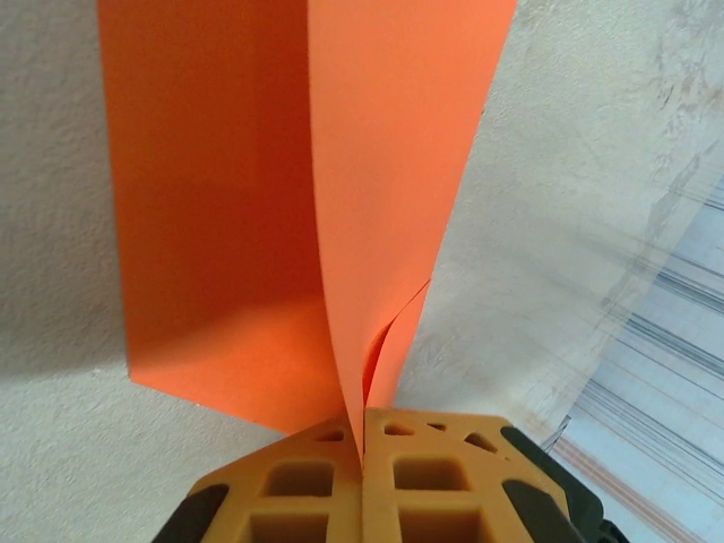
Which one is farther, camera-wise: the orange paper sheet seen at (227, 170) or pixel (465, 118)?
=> Pixel (465, 118)
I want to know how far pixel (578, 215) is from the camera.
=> Around 231 millimetres
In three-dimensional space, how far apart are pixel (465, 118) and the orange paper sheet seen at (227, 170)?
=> Around 74 millimetres
